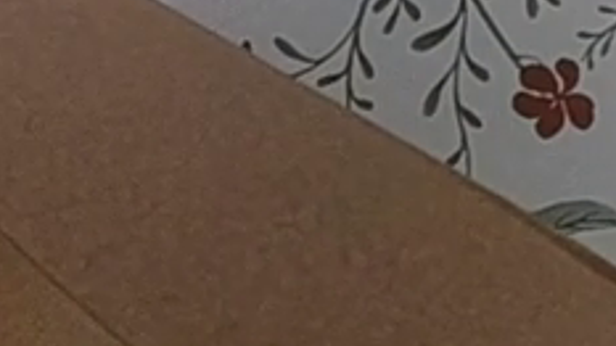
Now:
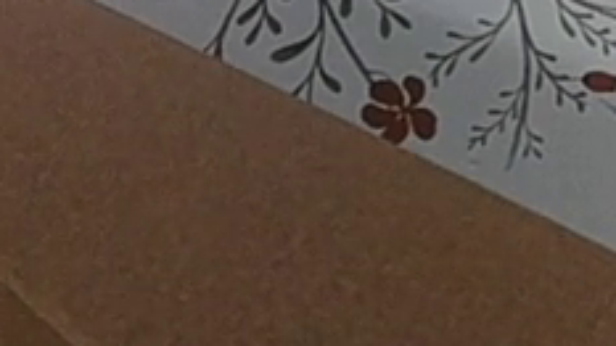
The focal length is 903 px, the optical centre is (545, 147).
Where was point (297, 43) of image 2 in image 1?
[438, 29]
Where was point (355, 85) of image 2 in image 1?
[504, 72]
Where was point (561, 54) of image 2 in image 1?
out of view
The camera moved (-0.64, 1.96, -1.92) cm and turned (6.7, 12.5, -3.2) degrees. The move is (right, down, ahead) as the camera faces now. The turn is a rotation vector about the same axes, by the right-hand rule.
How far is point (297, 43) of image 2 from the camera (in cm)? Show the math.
Match in image 1: (438, 29)
Lens distortion: too large to triangulate
Estimated depth ≈ 21.8 cm
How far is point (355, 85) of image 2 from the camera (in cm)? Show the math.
Match in image 1: (504, 72)
Lens distortion: small
Without the rotation = (504, 72) rotated by (-6.7, -12.5, 3.2) degrees = (303, 170)
Shift in y = 170 − 85 = 85 px
Pixels from centre = 170 − 147 = 23 px
Depth = (focal length × move down − pixels from centre × move ahead) ÷ shift = (903 × 1.96 − 23 × (-1.92)) ÷ 85 = (1769.88 − (-44.16)) ÷ 85 = 1814.04 ÷ 85 = 21.3 cm
